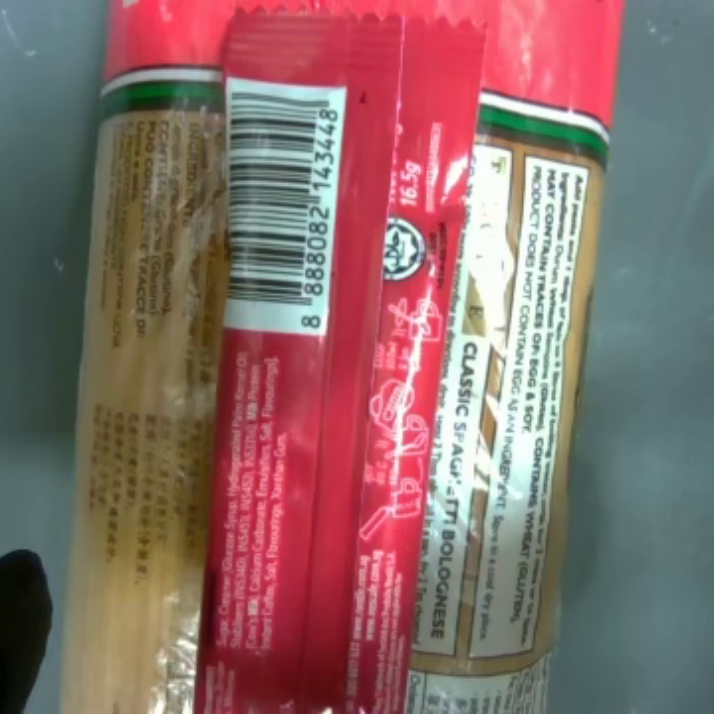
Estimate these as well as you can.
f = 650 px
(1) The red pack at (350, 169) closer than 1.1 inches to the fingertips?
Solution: Nope
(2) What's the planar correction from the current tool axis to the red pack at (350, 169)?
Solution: Left: 0.1 inches and up: 2.3 inches
